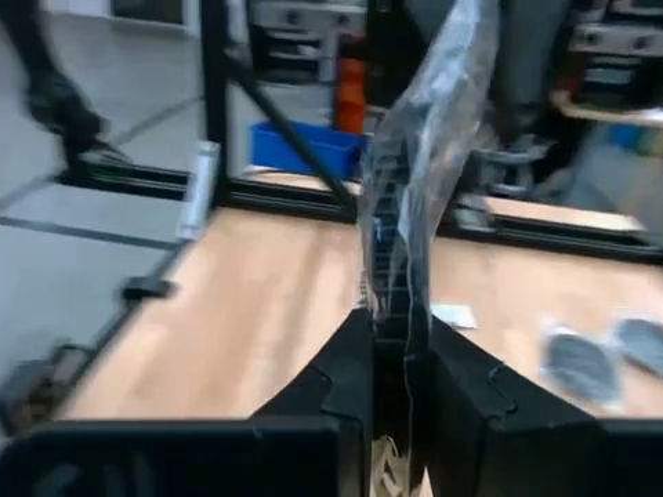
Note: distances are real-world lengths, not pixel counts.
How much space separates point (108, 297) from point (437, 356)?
1978 mm

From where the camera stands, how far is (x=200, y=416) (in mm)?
397

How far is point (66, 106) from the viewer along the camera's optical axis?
0.67 m

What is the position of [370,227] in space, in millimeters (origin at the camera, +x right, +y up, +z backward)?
(8, 4, -89)

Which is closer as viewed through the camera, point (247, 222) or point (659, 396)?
point (659, 396)

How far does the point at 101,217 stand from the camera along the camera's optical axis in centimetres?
236.3

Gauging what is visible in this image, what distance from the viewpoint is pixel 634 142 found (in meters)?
4.13

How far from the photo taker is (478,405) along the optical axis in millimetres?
61

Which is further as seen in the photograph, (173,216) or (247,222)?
(173,216)

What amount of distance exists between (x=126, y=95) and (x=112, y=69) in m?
0.92

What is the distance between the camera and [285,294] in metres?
0.56

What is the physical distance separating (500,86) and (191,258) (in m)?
0.52

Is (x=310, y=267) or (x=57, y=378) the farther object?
(x=310, y=267)

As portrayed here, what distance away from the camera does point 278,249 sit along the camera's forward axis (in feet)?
2.11

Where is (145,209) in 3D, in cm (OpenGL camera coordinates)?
(-102.0, 21.6, -248.1)

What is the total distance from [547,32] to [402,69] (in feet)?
0.17

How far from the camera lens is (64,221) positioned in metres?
2.30
